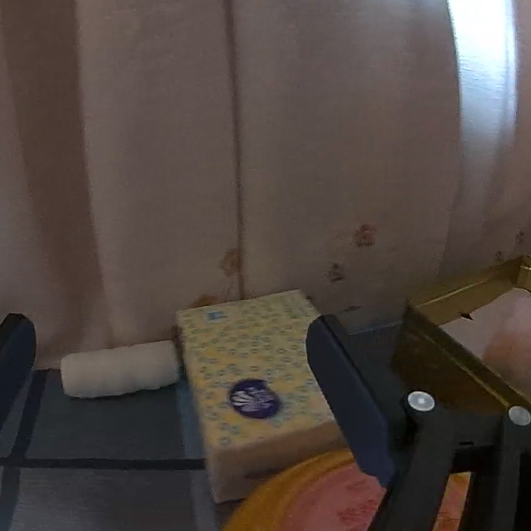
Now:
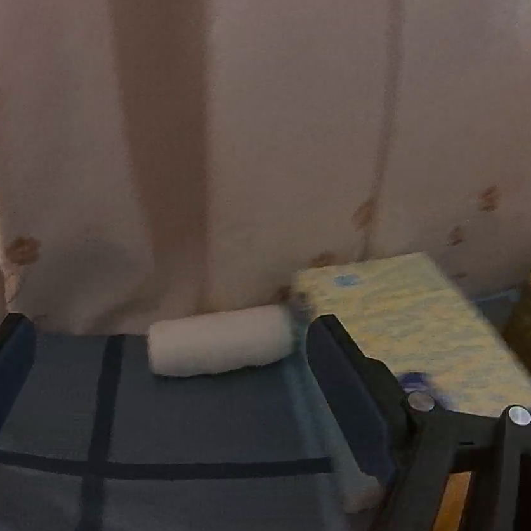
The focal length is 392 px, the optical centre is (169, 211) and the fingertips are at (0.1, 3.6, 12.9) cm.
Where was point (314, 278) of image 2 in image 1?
[189, 315]
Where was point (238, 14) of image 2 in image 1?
[105, 111]
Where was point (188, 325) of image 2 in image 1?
[91, 357]
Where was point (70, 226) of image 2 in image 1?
out of view
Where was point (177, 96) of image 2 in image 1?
[68, 175]
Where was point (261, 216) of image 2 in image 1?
[143, 267]
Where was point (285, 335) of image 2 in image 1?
[172, 364]
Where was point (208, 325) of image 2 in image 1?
[107, 357]
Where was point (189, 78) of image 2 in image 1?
[75, 162]
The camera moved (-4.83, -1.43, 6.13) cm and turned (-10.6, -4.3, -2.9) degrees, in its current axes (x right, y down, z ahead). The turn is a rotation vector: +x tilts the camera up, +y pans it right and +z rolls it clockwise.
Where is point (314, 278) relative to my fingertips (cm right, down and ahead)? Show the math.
Same point in image 1: (189, 315)
Lens distortion: too large to triangulate
Estimated depth: about 20.4 cm
Right of the camera: about 8.0 cm
Down from the camera: about 3.7 cm
From the fingertips = (right, down, depth) - fingertips = (8.0, 3.7, 20.4) - (0.1, 3.6, 12.9) = (7.9, 0.1, 7.5) cm
Is that point where the fingertips would close? no
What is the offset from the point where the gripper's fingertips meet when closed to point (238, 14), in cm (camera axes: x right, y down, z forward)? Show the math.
Same point in image 1: (105, 111)
Lens distortion: too large to triangulate
Estimated depth: about 14.8 cm
Right of the camera: about 2.9 cm
Down from the camera: about -8.3 cm
From the fingertips = (right, down, depth) - fingertips = (2.9, -8.3, 14.8) - (0.1, 3.6, 12.9) = (2.8, -11.9, 1.9) cm
Is that point where the fingertips would close? no
